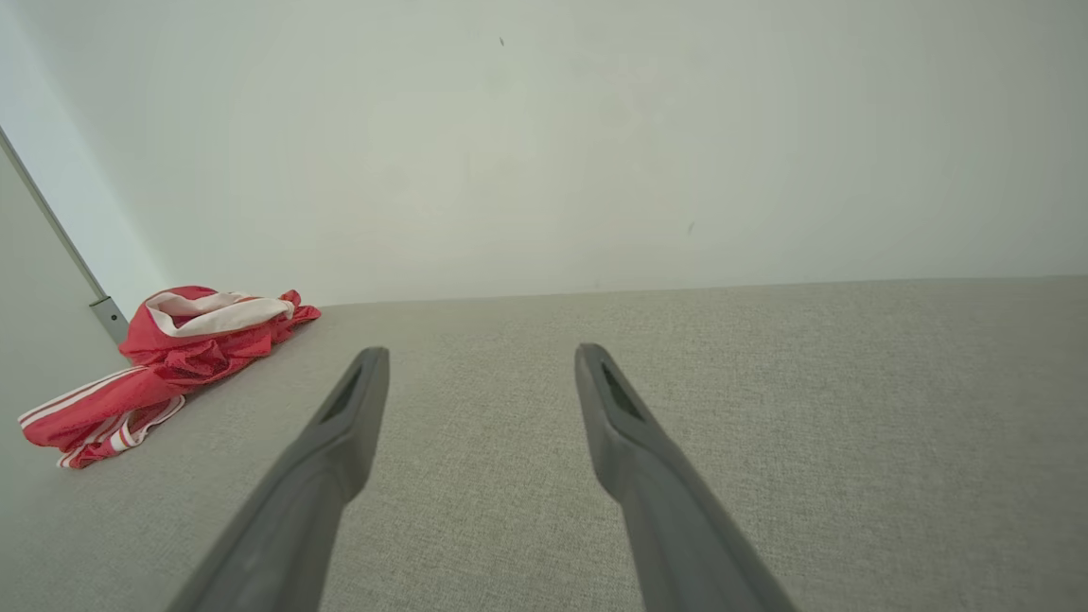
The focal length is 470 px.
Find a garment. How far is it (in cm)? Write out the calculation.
Pixel: (166, 369)
Opposite edges: (133, 317), (186, 394)
Size in pixels = sqrt((186 - 133)**2 + (394 - 317)**2) = 93 px
Physical size ~ 9.2 cm
Distance = focal length * physical size / size in pixels = 470 * 9.2 / 93 = 46.5 cm
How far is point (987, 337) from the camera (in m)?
0.257
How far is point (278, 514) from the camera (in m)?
0.066
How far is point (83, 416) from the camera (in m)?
0.388
